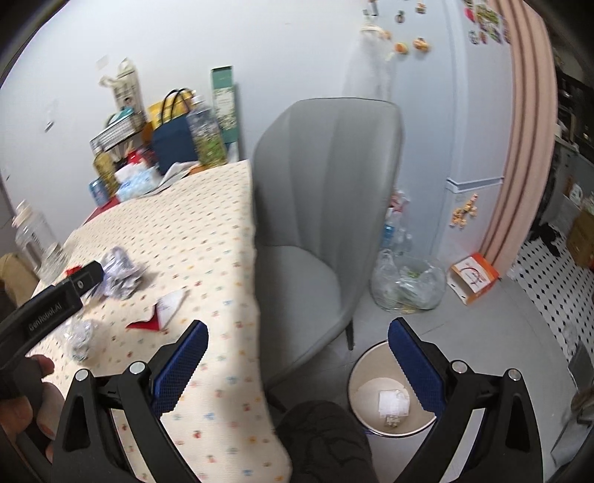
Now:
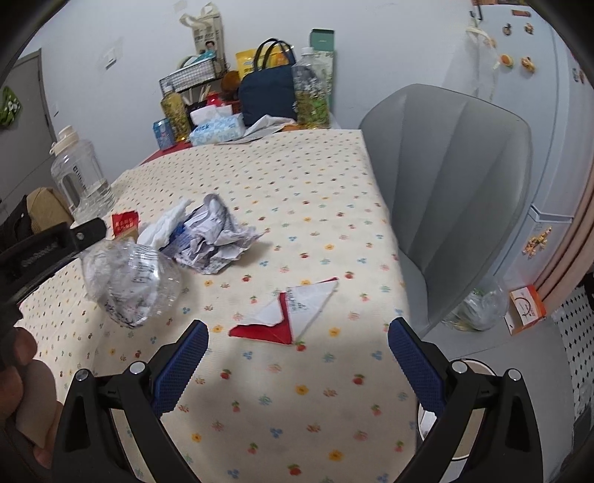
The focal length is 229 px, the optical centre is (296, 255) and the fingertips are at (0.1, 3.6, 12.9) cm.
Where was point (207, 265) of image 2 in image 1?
[121, 293]
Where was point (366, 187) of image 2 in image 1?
[232, 214]
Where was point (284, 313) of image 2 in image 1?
[155, 313]
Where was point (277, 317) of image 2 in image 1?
[152, 316]
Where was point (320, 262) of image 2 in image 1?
[183, 279]
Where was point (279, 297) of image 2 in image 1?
[154, 304]
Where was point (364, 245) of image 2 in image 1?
[214, 261]
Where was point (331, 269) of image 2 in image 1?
[189, 282]
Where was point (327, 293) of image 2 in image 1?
[180, 297]
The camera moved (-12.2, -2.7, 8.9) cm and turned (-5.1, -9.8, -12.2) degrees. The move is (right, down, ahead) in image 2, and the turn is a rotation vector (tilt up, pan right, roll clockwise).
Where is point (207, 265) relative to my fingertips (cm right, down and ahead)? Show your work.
Same point in image 1: (121, 293)
Lens distortion: too large to triangulate
Estimated depth: about 20.1 cm
Right of the camera: about -8.3 cm
Down from the camera: about 0.9 cm
Offset = (right, down, depth) - fingertips = (-8.3, 0.9, 20.1) - (0.1, 3.6, 12.9) = (-8.4, -2.7, 7.2) cm
Between the fingers? no
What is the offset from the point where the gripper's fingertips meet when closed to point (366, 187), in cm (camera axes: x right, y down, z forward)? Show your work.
Same point in image 1: (232, 214)
Lens distortion: too large to triangulate
Estimated depth: about 29.7 cm
Right of the camera: about 9.7 cm
Down from the camera: about -9.4 cm
Offset = (right, down, depth) - fingertips = (9.7, -9.4, 29.7) - (0.1, 3.6, 12.9) = (9.6, -13.0, 16.8) cm
Between the fingers? no
